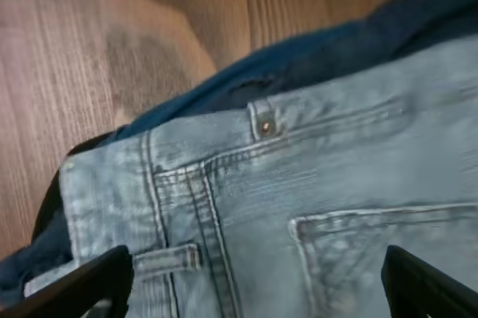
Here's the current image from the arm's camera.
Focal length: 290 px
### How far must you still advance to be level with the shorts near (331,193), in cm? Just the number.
6.8

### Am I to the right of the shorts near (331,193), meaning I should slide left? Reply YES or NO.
NO.

